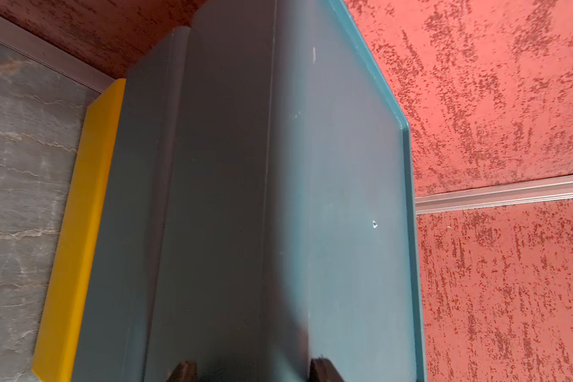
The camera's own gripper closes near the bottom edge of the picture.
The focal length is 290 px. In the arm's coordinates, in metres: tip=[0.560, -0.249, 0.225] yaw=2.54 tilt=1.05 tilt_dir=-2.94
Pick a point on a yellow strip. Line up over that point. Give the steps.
Yellow strip: at (52, 365)
Where the gripper would land: (254, 373)
Offset right in the picture ≈ -0.013 m
Offset up in the picture ≈ -0.021 m, ignoring height (the point only appears above the landing spot because of the viewpoint)
Picture right, in the arm's axes = (cos(yaw), sin(yaw)) = (cos(2.54), sin(2.54)) = (-0.824, 0.566)
Picture up, in the arm's axes = (-sin(yaw), cos(yaw)) = (-0.566, -0.824)
Move = offset right × picture right + offset up × picture up = -0.013 × (-0.824, 0.566) + (-0.021) × (-0.566, -0.824) = (0.023, 0.010) m
Goal = tip + move = (0.560, -0.249) + (0.023, 0.010) = (0.583, -0.239) m
Length of the move = √(0.023² + 0.010²) = 0.025 m
Lined up already (within 0.02 m)? 0.025 ≥ 0.02, so no
